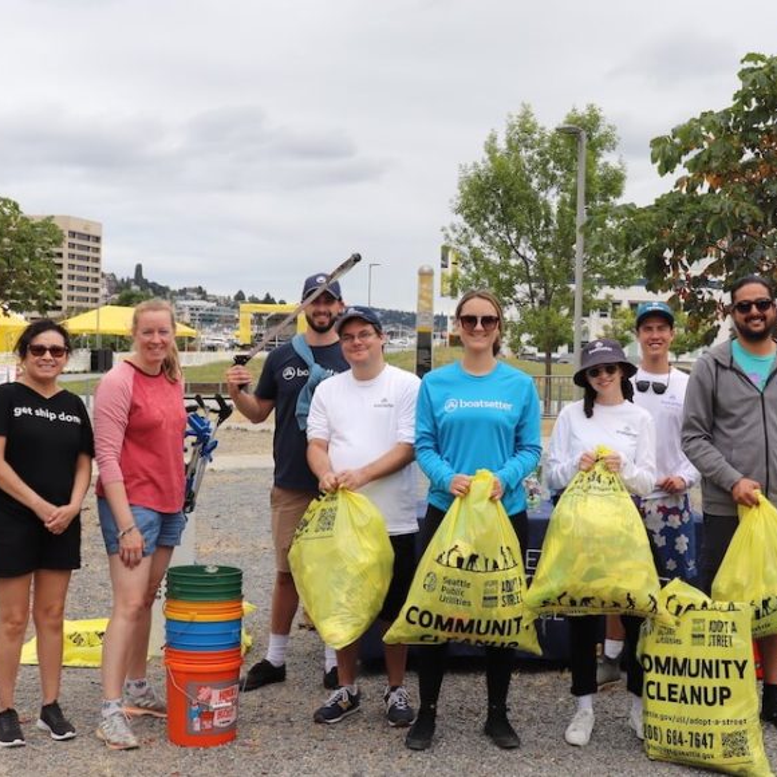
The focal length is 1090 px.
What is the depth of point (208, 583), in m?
4.254
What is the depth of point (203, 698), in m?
4.207
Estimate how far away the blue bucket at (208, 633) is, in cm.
421.1
